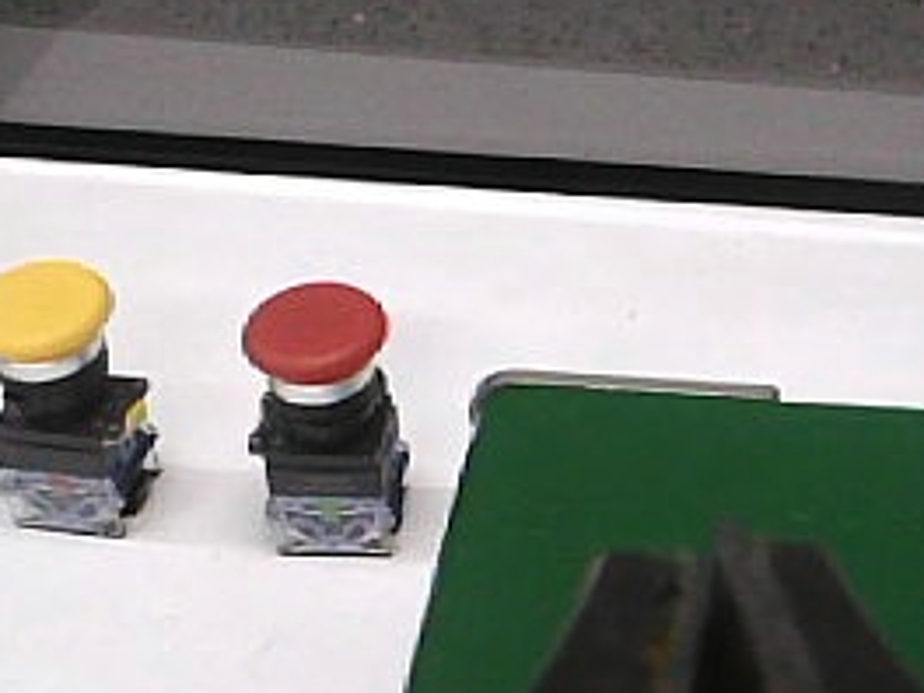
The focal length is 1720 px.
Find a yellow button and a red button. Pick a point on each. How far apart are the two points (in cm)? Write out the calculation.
Yellow button: at (40, 309), depth ≈ 46.5 cm
Red button: at (313, 334), depth ≈ 46.0 cm
Gap across the image ≈ 7.4 cm
Depth gap = 46.5 − 46.0 = 0.5 cm
Straight-line distance = √(gap across the image² + depth gap²) = √(7.4² + 0.5²) = 7.4 cm
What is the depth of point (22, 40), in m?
0.630
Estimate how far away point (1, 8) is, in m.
0.621
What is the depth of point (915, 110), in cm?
61.4
